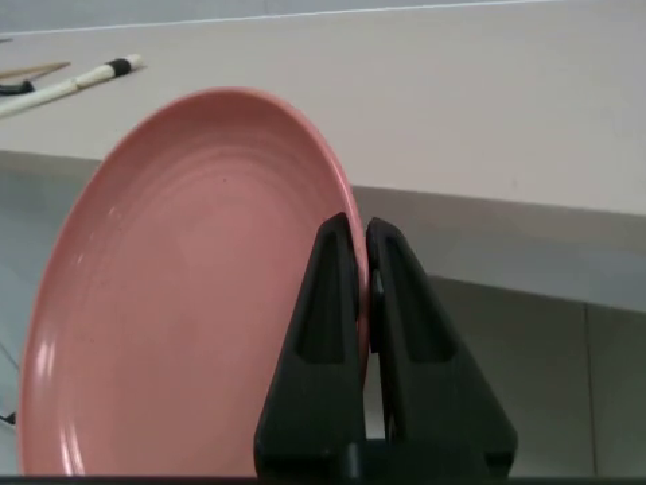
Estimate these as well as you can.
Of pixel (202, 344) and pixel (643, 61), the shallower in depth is pixel (202, 344).
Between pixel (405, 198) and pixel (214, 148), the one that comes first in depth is pixel (214, 148).
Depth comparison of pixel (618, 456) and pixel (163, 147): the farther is pixel (618, 456).
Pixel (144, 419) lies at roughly one hundred fifty-nine millimetres from the camera.
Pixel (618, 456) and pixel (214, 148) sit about four hundred thirty-four millimetres from each other.
